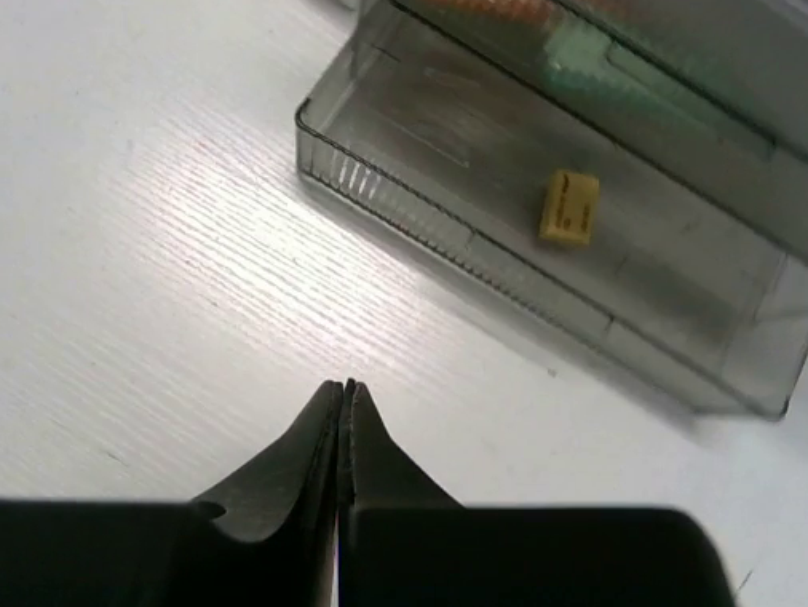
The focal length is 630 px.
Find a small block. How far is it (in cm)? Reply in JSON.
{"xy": [570, 202], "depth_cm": 30.3}
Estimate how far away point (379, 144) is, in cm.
31.0
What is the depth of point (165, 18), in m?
0.303
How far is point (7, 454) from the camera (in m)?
0.272
